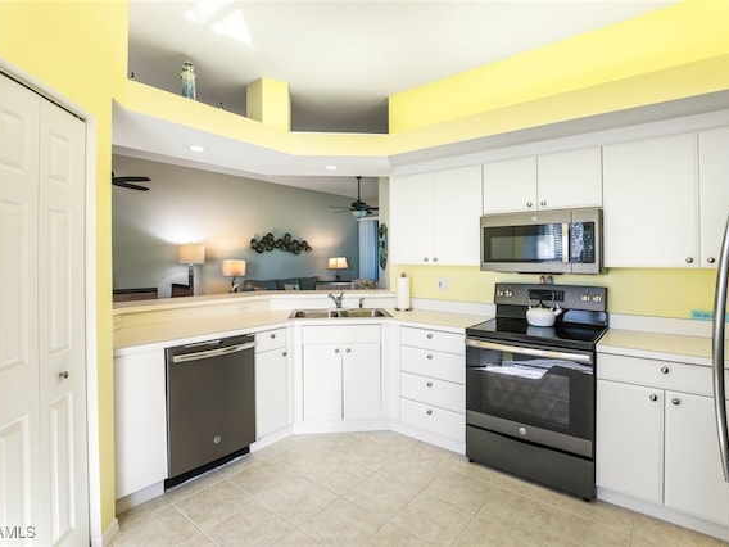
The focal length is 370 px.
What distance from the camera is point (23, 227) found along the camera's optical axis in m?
1.35

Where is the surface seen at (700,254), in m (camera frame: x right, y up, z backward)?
(1.91, 0.11, -2.16)

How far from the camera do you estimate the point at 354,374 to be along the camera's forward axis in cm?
301

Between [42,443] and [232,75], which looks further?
[232,75]

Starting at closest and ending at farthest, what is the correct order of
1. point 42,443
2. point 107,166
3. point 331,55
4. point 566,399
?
point 42,443, point 107,166, point 566,399, point 331,55

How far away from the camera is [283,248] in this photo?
23.0 feet

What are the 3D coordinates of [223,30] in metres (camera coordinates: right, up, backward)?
(-0.88, 1.52, -2.31)

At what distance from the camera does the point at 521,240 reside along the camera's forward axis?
2.66m

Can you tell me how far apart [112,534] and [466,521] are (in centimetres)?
182

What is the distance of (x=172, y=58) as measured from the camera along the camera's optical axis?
8.64 feet

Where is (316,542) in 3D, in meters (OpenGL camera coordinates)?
(-0.24, -1.34, -1.84)

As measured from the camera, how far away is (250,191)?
6464mm

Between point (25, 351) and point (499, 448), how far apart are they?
2557 millimetres

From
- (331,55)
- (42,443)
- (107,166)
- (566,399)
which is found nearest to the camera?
(42,443)

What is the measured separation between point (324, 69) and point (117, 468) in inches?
116

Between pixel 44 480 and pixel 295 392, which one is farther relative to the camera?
pixel 295 392

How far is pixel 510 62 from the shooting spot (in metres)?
2.73

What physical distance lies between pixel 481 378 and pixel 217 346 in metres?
1.76

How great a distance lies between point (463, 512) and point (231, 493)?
1.37 meters

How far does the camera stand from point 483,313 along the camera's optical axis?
3.14m

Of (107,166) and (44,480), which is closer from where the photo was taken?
(44,480)

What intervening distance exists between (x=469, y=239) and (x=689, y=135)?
142 centimetres

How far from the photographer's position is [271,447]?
278cm
